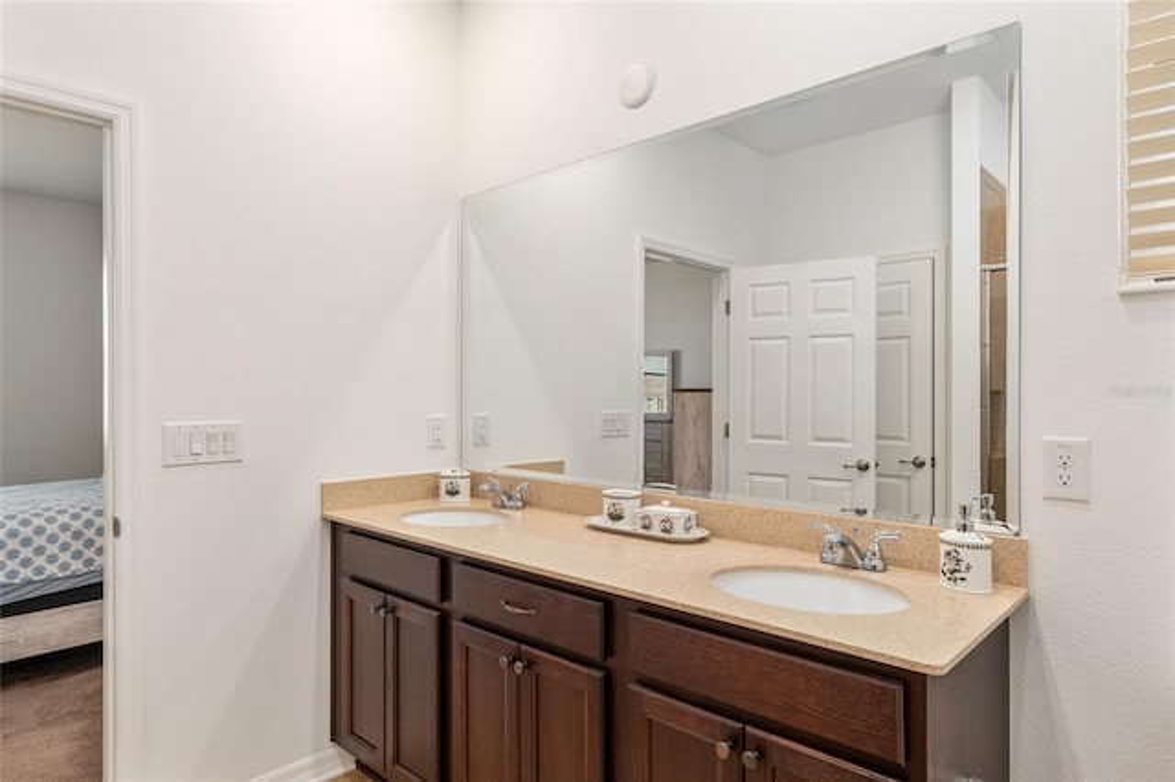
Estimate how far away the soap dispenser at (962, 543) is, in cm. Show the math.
Opposite edges: (965, 502), (966, 592)
True span ≈ 17.6 cm
Span in pixels = √((966 − 965)² + (592 − 502)²) = 90 px
Focal length ≈ 690 px
Distance = focal length × true span ÷ span in pixels = 690 × 17.6 ÷ 90 = 134.9 cm
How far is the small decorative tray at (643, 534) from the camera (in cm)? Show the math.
Opposite edges: (585, 524), (708, 537)
True span ≈ 33.3 cm
Span in pixels = √((708 − 585)² + (537 − 524)²) = 124 px
Distance = focal length × true span ÷ span in pixels = 690 × 33.3 ÷ 124 = 185.3 cm
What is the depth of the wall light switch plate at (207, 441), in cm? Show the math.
Opposite edges: (162, 444), (242, 442)
True span ≈ 22.8 cm
Span in pixels = √((242 − 162)² + (444 − 442)²) = 80 px
Distance = focal length × true span ÷ span in pixels = 690 × 22.8 ÷ 80 = 196.7 cm
